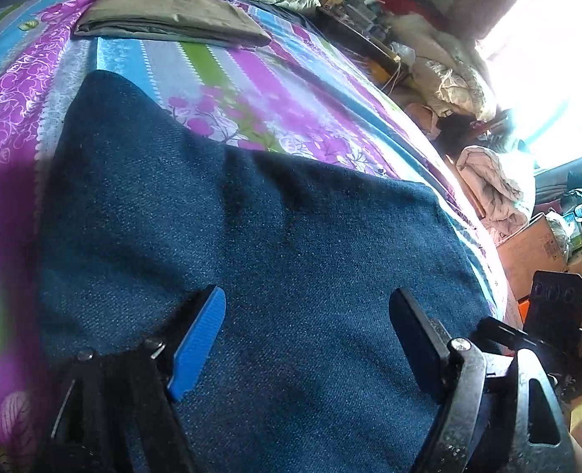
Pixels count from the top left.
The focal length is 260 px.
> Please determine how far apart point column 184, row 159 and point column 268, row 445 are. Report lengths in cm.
17.0
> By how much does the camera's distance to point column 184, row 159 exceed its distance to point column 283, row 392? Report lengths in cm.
3.8
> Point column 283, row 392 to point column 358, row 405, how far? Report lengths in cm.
5.2
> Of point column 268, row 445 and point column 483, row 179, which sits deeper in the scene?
point column 483, row 179
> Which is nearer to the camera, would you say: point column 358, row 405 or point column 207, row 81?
point column 358, row 405
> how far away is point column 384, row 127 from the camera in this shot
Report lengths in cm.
44.1
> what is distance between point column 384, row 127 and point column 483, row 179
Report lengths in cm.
91.9
